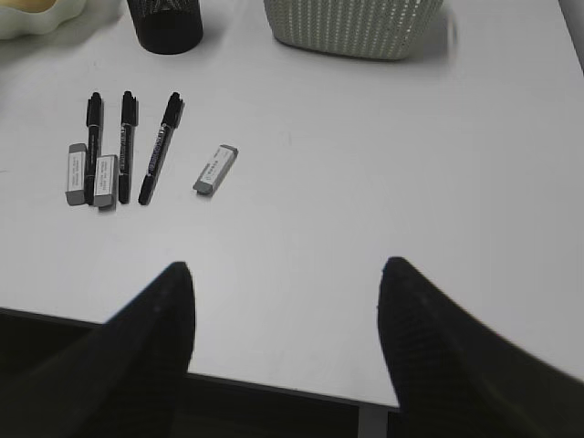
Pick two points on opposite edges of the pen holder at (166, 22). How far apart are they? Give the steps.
Real span ≈ 7.3 cm
Edge pixels: (134, 27), (202, 27)
Span in pixels = 202 − 134 = 68 px
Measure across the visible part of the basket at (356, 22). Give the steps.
Real span ≈ 17.1 cm
Edge pixels: (271, 30), (426, 30)
Span in pixels = 426 − 271 = 155 px
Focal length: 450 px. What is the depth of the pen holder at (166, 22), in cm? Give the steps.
Distance = focal length × real span ÷ span in pixels = 450 × 7.3 ÷ 68 = 48.3 cm
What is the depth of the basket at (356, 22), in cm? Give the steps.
Distance = focal length × real span ÷ span in pixels = 450 × 17.1 ÷ 155 = 49.6 cm
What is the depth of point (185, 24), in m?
0.494
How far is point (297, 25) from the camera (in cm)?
49.1
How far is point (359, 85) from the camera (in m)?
0.489
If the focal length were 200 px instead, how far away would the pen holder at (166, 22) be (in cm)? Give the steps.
Distance = focal length × real span ÷ span in pixels = 200 × 7.3 ÷ 68 = 21.5 cm
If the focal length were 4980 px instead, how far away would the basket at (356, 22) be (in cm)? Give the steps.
Distance = focal length × real span ÷ span in pixels = 4980 × 17.1 ÷ 155 = 549.4 cm
